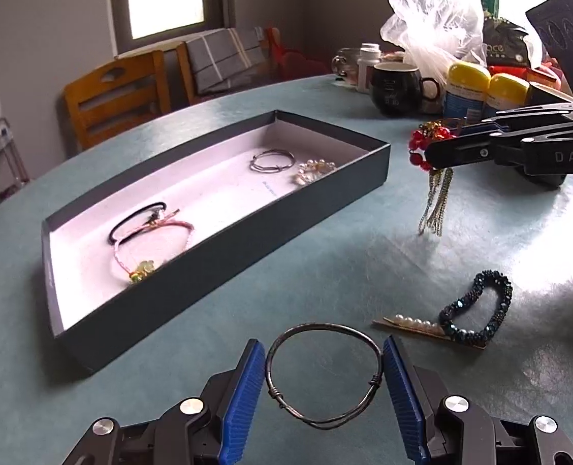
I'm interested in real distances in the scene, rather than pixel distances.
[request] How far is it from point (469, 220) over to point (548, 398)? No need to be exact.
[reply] 164 millimeters
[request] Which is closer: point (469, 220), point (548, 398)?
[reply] point (548, 398)
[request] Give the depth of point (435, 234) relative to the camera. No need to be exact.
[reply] 223 millimeters
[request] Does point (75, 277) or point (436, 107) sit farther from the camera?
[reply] point (436, 107)
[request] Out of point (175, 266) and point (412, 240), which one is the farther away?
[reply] point (412, 240)
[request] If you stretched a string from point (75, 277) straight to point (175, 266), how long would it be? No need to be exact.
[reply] 134 millimeters
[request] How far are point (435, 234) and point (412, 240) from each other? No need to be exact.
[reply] 21 millimeters
